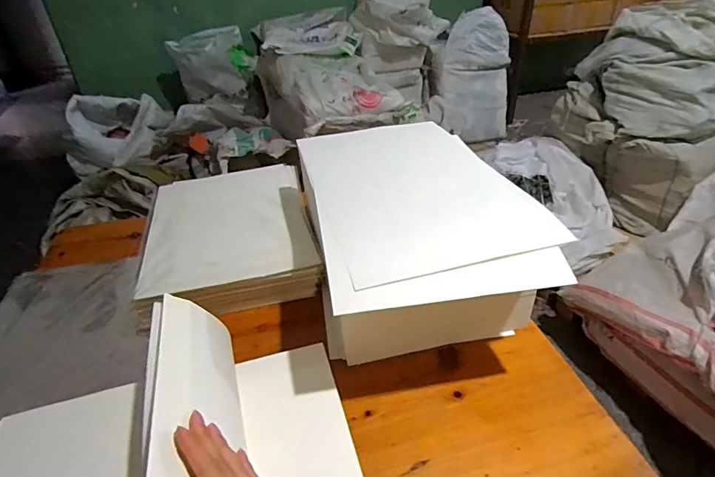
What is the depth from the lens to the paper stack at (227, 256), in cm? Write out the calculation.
Edges: (133, 297), (321, 259)
Physical size parallel to the image plane ≈ 34.4 cm
Apparent size = √((321 - 133)² + (297 - 259)²) = 192 px
Focal length ≈ 420 px
Distance from the camera = focal length × physical size / apparent size = 420 × 34.4 / 192 = 75.2 cm
